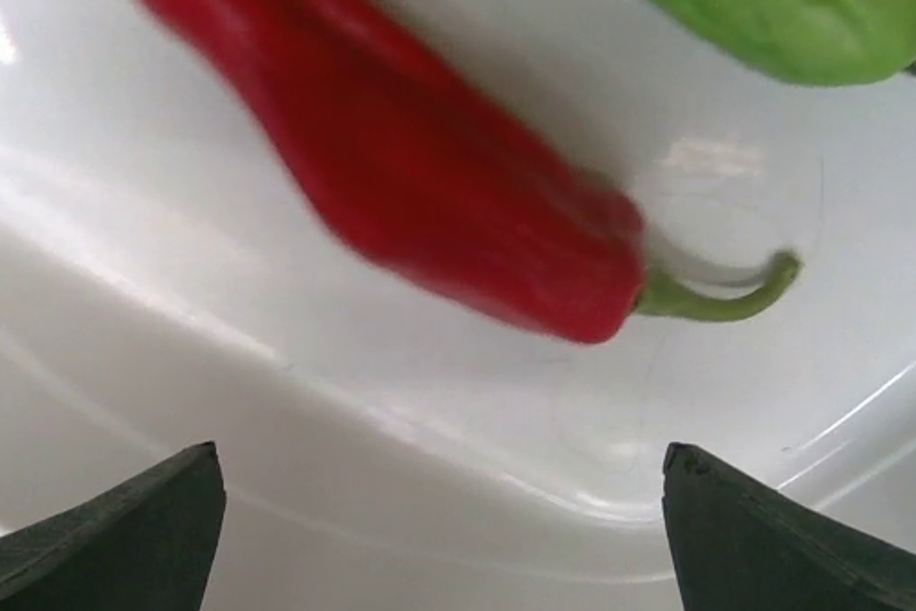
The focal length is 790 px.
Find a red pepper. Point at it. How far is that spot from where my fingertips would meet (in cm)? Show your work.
Where the fingertips would meet: at (408, 452), depth: about 14.9 cm
Red pepper: at (440, 188), depth: about 16.3 cm
Forward = object depth - fingertip depth = 16.3 - 14.9 = 1.4 cm
Right of the fingertips: about 0.6 cm
Down from the fingertips: about -5.3 cm
Straight-line distance = sqrt(forward^2 + right^2 + down^2) = sqrt(1.4^2 + 0.6^2 + (-5.3)^2) = 5.5 cm
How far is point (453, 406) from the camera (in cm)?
24.8
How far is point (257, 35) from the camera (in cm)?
15.3
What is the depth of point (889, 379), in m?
0.23
